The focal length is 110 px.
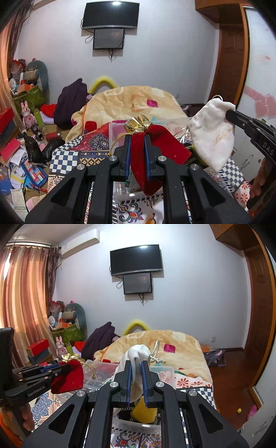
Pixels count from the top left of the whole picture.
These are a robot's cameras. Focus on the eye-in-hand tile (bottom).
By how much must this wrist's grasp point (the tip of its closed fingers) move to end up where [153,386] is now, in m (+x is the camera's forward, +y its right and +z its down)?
(-0.051, 0.014, 0.002)

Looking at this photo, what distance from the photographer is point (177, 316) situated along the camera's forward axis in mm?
1439

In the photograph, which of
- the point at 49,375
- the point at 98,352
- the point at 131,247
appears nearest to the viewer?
the point at 49,375

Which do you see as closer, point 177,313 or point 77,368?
point 77,368

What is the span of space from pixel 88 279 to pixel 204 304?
186.4cm

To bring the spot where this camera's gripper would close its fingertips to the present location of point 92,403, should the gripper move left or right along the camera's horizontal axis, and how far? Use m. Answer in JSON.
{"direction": "left", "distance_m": 0.032}

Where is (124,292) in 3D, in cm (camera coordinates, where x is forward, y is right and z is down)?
(139.4, -14.9, -63.9)

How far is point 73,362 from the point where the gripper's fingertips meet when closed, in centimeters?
13.3

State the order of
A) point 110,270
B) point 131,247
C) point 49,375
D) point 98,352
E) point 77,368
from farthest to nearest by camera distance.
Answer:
1. point 110,270
2. point 131,247
3. point 98,352
4. point 77,368
5. point 49,375

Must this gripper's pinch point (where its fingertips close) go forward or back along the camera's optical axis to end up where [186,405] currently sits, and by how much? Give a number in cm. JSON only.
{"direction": "back", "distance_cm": 6.8}

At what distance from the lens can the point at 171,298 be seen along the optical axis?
1.363 meters

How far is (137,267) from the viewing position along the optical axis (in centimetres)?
122.0

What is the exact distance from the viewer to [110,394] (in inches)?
2.66

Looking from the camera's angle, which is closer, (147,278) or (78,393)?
(78,393)

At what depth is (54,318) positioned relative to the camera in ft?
4.985

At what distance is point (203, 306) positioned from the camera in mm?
1292

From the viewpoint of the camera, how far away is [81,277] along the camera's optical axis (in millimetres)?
1459

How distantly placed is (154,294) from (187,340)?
35.61 inches

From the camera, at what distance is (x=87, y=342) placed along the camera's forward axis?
36.06 inches

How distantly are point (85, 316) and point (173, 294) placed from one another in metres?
1.480

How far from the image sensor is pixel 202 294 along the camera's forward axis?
1231mm

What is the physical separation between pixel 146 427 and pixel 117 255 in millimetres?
1731

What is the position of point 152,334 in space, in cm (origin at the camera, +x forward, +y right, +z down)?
(81.7, 13.3, -3.1)

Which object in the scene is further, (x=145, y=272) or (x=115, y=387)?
(x=145, y=272)

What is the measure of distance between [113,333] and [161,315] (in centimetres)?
80.6

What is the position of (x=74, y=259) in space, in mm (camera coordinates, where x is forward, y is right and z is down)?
(1330, -1119, -1480)

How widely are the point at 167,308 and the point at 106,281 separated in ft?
3.299
